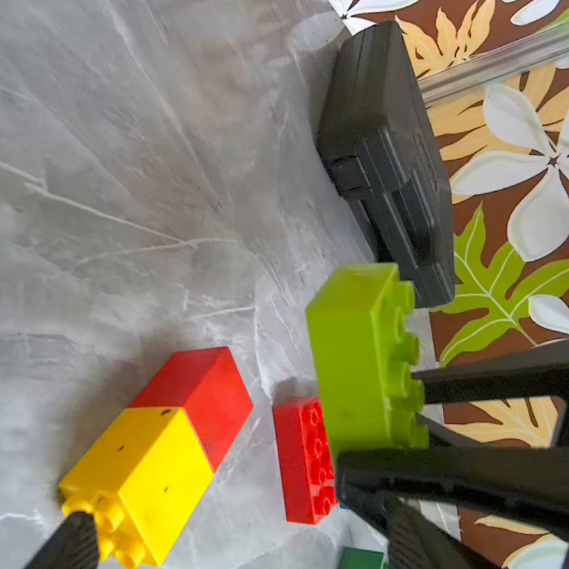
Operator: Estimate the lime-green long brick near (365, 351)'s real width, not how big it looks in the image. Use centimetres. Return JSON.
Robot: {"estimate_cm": 3.1}
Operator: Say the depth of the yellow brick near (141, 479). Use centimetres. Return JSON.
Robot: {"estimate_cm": 15.8}
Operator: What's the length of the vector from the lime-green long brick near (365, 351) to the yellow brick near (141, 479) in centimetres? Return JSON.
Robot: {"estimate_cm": 8.7}
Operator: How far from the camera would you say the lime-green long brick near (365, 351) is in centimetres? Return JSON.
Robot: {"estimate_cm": 12.5}
